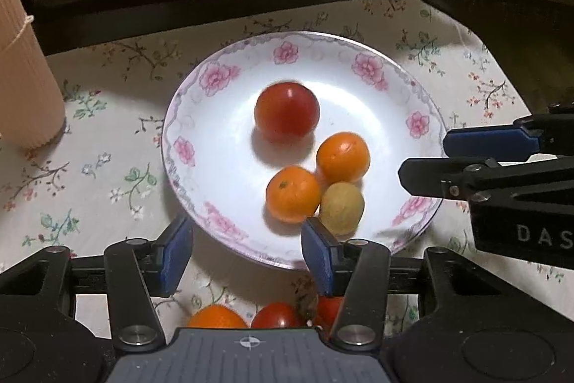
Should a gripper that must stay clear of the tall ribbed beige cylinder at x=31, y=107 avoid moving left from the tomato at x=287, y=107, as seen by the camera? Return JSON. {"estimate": "yes"}
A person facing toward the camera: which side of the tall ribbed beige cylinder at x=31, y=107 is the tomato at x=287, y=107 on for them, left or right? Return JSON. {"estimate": "left"}
